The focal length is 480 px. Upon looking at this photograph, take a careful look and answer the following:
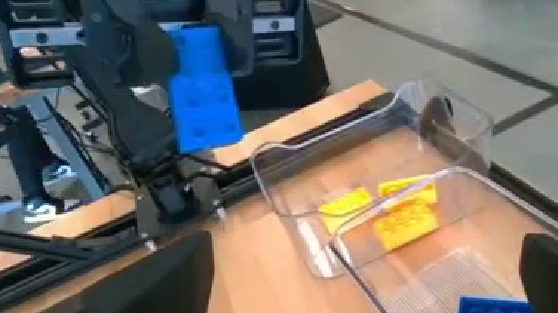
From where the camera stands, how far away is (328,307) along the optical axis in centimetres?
48.2

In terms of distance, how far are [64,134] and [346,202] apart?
1.506 m

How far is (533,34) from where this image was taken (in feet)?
8.490

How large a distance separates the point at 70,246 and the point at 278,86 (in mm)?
1993

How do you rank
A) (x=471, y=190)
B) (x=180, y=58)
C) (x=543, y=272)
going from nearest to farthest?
(x=543, y=272)
(x=180, y=58)
(x=471, y=190)

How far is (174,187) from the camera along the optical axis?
2.186 feet

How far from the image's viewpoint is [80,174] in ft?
6.278

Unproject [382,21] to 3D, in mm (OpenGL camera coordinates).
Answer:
(754, 978, -3452)

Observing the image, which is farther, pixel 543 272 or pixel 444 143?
pixel 444 143

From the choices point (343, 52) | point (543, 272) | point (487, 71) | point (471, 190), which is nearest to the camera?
point (543, 272)

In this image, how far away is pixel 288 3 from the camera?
324mm

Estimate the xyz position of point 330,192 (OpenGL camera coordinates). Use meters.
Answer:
(0.071, -0.048, -0.642)

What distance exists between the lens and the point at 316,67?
2.632m

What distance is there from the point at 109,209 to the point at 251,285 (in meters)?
0.340

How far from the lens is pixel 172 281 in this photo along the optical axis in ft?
0.295

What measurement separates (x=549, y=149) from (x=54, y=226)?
1725mm

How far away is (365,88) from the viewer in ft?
2.781

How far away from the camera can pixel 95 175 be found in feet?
6.442

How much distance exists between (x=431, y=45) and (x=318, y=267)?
262.8cm

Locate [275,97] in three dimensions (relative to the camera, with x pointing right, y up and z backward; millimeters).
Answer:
(-13, 318, -2605)

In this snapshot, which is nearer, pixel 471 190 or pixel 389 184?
pixel 471 190

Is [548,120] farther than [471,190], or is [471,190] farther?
[548,120]

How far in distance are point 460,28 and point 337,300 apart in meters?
2.859
